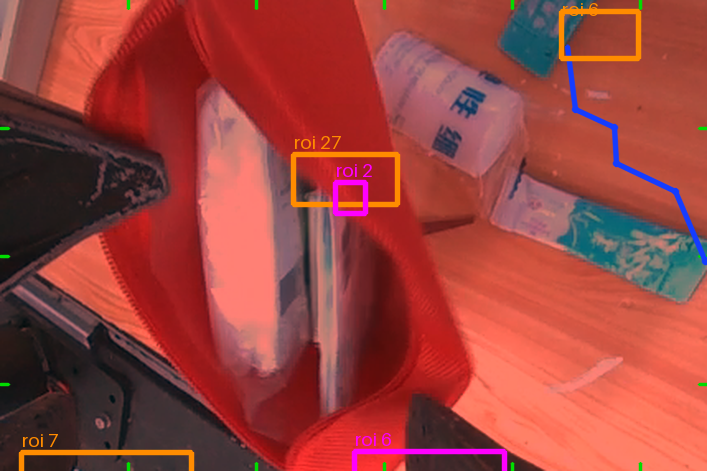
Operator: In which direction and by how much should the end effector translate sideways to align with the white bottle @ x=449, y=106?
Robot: Right: 7.3 cm
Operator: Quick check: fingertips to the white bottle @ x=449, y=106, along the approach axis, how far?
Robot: 13.8 cm
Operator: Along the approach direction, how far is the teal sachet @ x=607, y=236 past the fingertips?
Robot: 10.5 cm
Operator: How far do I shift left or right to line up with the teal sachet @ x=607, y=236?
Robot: Right: 13.1 cm
